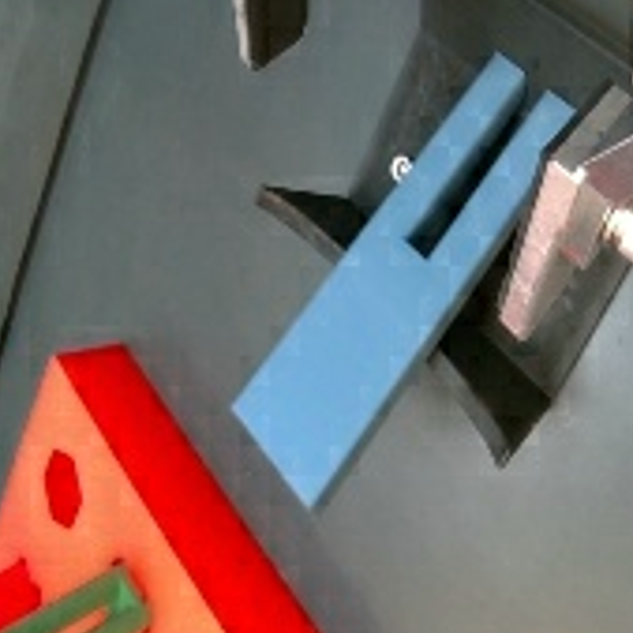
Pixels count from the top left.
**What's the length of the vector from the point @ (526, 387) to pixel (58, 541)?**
27.7 centimetres.

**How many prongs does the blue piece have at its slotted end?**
The blue piece has two prongs.

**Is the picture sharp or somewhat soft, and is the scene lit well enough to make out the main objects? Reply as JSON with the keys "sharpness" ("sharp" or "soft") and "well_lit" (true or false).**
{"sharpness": "soft", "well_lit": true}

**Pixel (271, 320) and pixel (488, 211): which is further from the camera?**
Pixel (271, 320).

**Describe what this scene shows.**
A light blue piece with a slot at one end lies diagonally over a dark, angular object on a gray surface. Part of a red and orange block is in the lower left, with a green piece on it. Metallic and dark parts, possibly the gripper's fingers, come in from the right and top edges.

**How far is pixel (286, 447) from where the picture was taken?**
19.8 centimetres.

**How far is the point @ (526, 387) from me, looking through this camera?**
23.7 centimetres.

